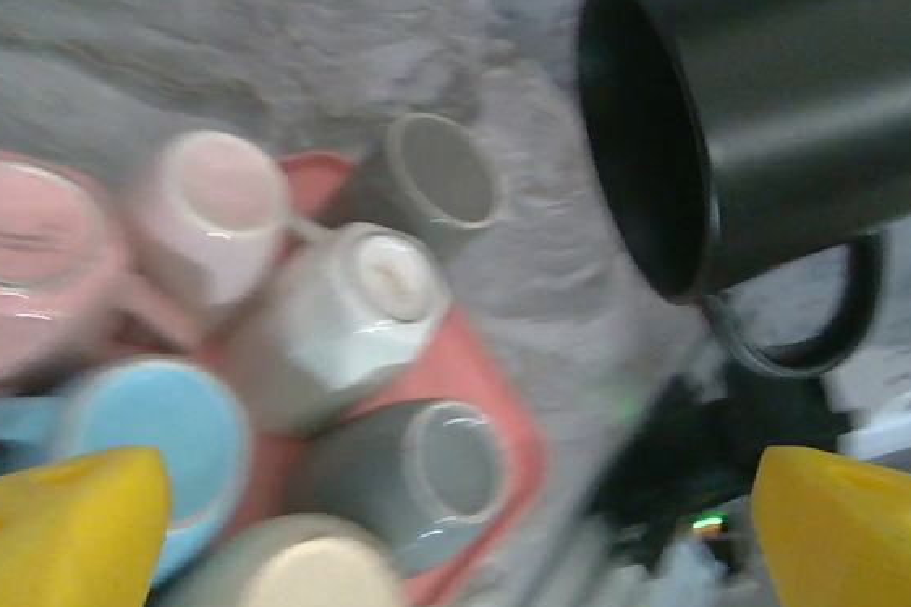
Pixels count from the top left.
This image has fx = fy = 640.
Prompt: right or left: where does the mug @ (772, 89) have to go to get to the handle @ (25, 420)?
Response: Left.

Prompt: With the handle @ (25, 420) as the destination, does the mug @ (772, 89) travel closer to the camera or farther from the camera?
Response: Farther.

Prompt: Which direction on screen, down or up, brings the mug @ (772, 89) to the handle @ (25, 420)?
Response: Down.

